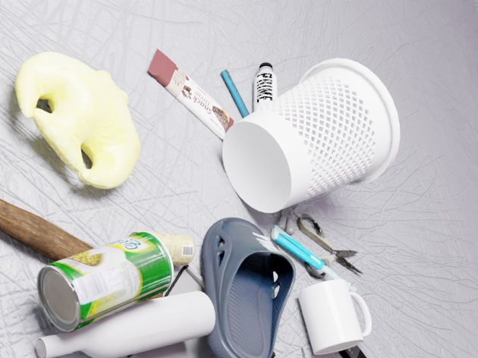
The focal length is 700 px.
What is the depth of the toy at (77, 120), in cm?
79.0
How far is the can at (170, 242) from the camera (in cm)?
82.0
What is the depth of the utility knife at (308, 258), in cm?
106.5
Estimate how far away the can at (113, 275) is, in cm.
68.3
